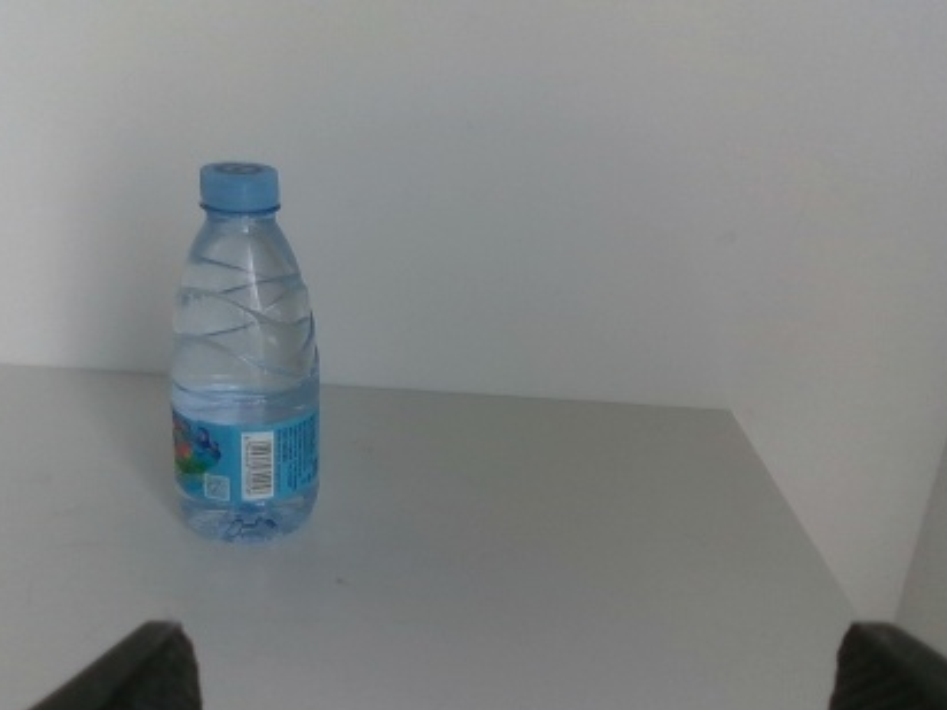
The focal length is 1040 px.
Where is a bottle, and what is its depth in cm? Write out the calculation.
Pixel: (244, 357)
Endpoints: (244, 164), (244, 541)
Apparent span = 541 − 164 = 377 px
Real span ≈ 17.2 cm
Distance = focal length × real span ÷ apparent span = 1040 × 17.2 ÷ 377 = 47.4 cm
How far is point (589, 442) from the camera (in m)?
0.63
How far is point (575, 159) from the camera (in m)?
0.61
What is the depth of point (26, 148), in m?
0.61
